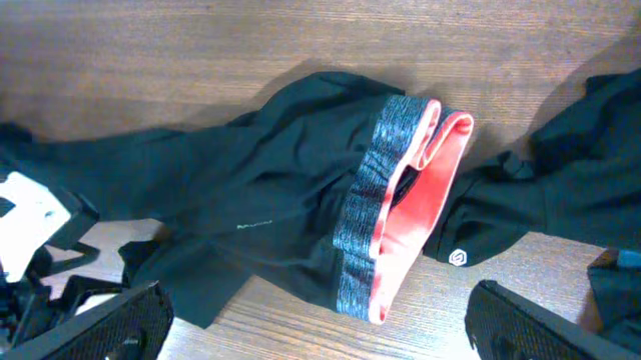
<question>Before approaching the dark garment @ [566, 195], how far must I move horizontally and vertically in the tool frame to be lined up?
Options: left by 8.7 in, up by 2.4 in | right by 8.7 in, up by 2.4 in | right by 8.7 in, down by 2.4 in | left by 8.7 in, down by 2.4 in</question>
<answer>right by 8.7 in, down by 2.4 in</answer>
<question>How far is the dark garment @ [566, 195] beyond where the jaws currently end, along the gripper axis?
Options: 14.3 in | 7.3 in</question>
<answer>7.3 in</answer>
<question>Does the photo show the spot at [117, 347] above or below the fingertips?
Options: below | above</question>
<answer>below</answer>
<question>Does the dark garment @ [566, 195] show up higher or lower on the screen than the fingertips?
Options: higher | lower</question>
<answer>higher</answer>
